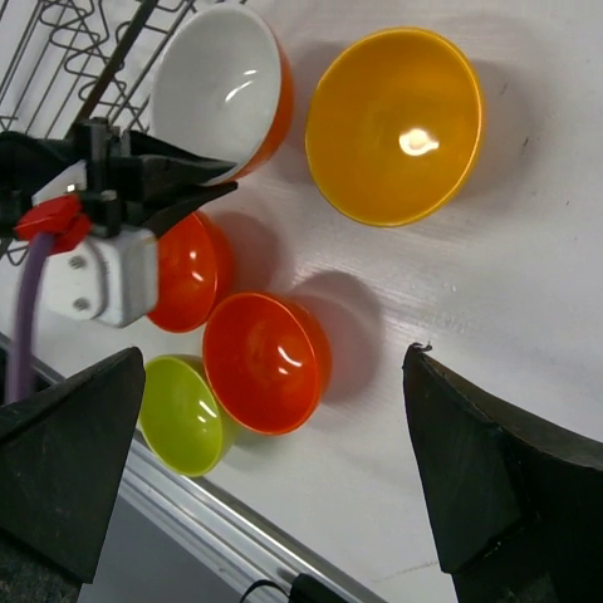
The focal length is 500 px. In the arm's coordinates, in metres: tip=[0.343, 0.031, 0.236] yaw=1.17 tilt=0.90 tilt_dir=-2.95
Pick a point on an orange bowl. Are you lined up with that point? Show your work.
Orange bowl: at (266, 348)
Spot straight below the gripper: (475, 281)
Error right in the image ≈ -0.157 m
Error up in the image ≈ -0.064 m
Image right, in the arm's axes = (cos(yaw), sin(yaw)) = (cos(1.17), sin(1.17)) = (0.390, 0.921)
Image up, in the arm's axes = (-sin(yaw), cos(yaw)) = (-0.921, 0.390)
Move = error right × image right + error up × image up = -0.157 × (0.390, 0.921) + (-0.064) × (-0.921, 0.390) = (-0.002, -0.170) m
Target = tip + move = (0.343, 0.031) + (-0.002, -0.170) = (0.341, -0.139) m
Distance to move = √((-0.002)² + (-0.170)²) = 0.170 m
Lined up (within 0.02 m)? 0.170 ≥ 0.02, so no
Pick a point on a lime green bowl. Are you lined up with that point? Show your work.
Lime green bowl: at (187, 430)
Spot straight below the gripper: (475, 281)
Error right in the image ≈ -0.248 m
Error up in the image ≈ -0.157 m
Image right, in the arm's axes = (cos(yaw), sin(yaw)) = (cos(1.17), sin(1.17)) = (0.390, 0.921)
Image up, in the arm's axes = (-sin(yaw), cos(yaw)) = (-0.921, 0.390)
Move = error right × image right + error up × image up = -0.248 × (0.390, 0.921) + (-0.157) × (-0.921, 0.390) = (0.048, -0.290) m
Target = tip + move = (0.343, 0.031) + (0.048, -0.290) = (0.391, -0.259) m
Distance to move = √(0.048² + (-0.290)²) = 0.294 m
Lined up (within 0.02 m)? 0.294 ≥ 0.02, so no
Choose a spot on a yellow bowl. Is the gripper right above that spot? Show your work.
Yellow bowl: at (395, 119)
Spot straight below the gripper: (475, 281)
Error right in the image ≈ -0.051 m
Error up in the image ≈ 0.104 m
Image right, in the arm's axes = (cos(yaw), sin(yaw)) = (cos(1.17), sin(1.17)) = (0.390, 0.921)
Image up, in the arm's axes = (-sin(yaw), cos(yaw)) = (-0.921, 0.390)
Move = error right × image right + error up × image up = -0.051 × (0.390, 0.921) + 0.104 × (-0.921, 0.390) = (-0.116, -0.006) m
Target = tip + move = (0.343, 0.031) + (-0.116, -0.006) = (0.227, 0.025) m
Distance to move = √((-0.116)² + (-0.006)²) = 0.116 m
Lined up (within 0.02 m)? 0.116 ≥ 0.02, so no
